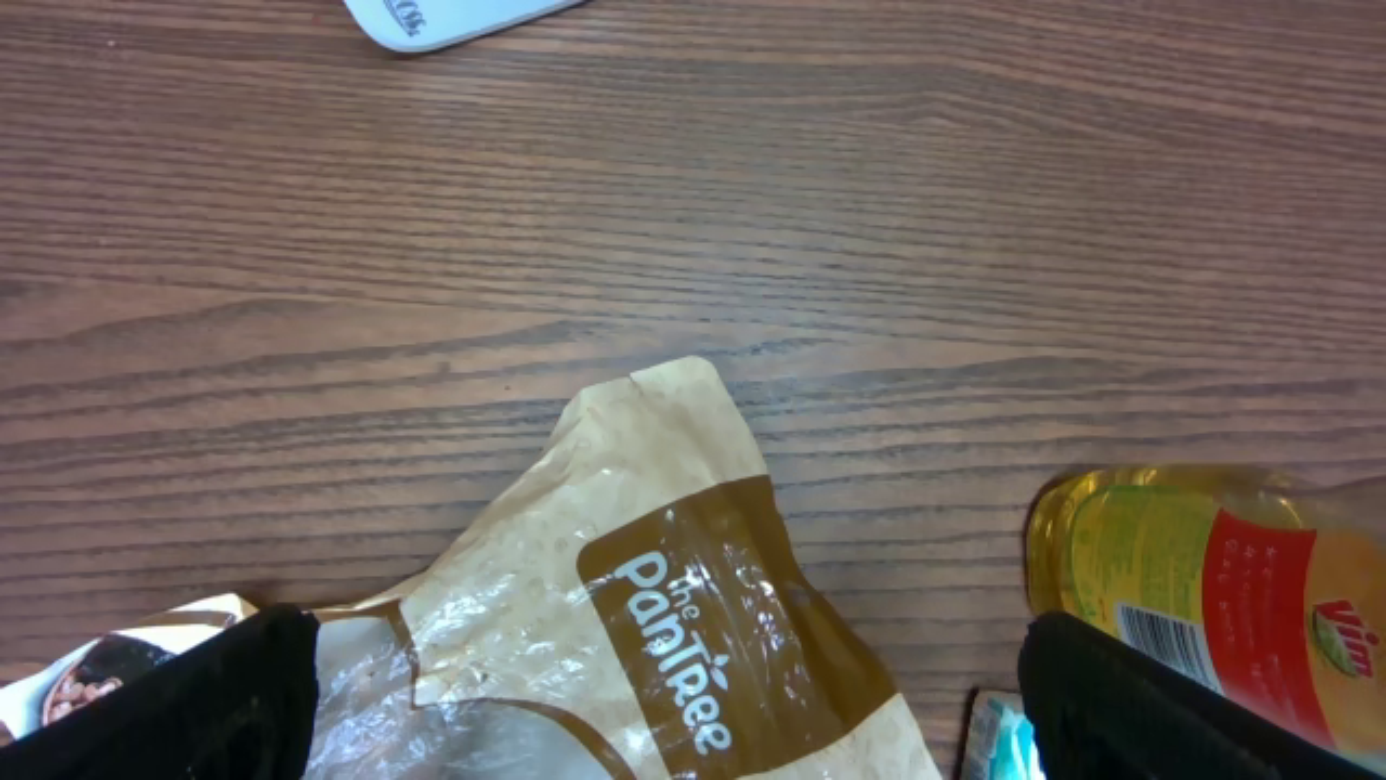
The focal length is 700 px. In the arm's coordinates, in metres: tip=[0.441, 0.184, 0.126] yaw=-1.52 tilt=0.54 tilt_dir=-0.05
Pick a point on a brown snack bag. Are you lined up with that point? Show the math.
Brown snack bag: at (674, 586)
Spot straight below the gripper: (667, 558)
Gap right in the picture ≈ 0.002 m
Gap up in the picture ≈ -0.006 m
Picture right, in the arm's axes = (cos(yaw), sin(yaw)) = (cos(-1.52), sin(-1.52)) = (0.051, -0.999)
Picture up, in the arm's axes = (-sin(yaw), cos(yaw)) = (0.999, 0.051)
Move = gap right * picture right + gap up * picture up = 0.002 * (0.051, -0.999) + (-0.006) * (0.999, 0.051) = (-0.006, -0.002) m
Target = tip + move = (0.441, 0.184) + (-0.006, -0.002) = (0.435, 0.182) m
Length of the move = sqrt((-0.006)^2 + (-0.002)^2) = 0.006 m
Lined up (within 0.02 m)? 0.006 < 0.02, so yes
